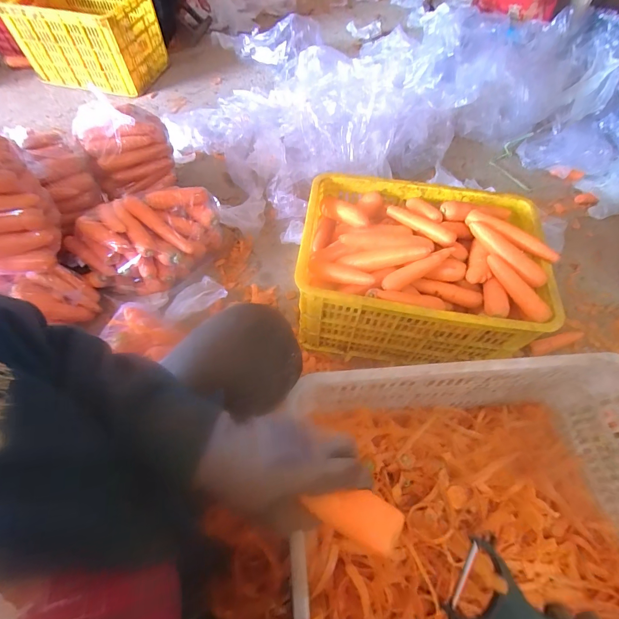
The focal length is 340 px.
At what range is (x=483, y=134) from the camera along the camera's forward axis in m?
1.437

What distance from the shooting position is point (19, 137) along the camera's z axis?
3.163 ft

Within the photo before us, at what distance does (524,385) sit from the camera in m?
0.703

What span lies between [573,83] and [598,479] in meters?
1.651

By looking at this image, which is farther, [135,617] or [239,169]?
[239,169]

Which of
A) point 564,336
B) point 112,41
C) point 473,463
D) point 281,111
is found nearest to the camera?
point 473,463

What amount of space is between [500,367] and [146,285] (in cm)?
92.1

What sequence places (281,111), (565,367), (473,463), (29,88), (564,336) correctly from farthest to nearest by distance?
(29,88) > (281,111) > (564,336) > (473,463) > (565,367)

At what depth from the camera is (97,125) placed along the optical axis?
3.440 ft

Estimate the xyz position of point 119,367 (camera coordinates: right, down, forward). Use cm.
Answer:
(-17.0, 5.2, 30.5)

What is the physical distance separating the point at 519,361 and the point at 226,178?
1177mm

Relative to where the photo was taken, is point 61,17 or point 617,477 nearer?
point 617,477

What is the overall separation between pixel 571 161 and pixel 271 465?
5.514ft

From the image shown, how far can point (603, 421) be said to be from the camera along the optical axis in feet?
2.212

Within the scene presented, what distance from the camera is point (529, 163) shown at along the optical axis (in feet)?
4.598

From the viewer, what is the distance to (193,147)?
4.543 ft

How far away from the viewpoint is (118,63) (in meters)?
1.621

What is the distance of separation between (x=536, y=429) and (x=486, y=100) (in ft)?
4.174

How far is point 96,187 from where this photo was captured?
1.032 metres

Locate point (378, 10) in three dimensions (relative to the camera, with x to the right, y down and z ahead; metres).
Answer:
(0.436, -1.893, 2.150)

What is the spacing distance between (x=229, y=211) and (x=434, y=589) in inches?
43.14

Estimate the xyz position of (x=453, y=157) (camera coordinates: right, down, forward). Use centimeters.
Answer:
(59.0, -62.4, 139.6)

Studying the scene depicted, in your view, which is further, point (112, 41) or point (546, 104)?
point (112, 41)
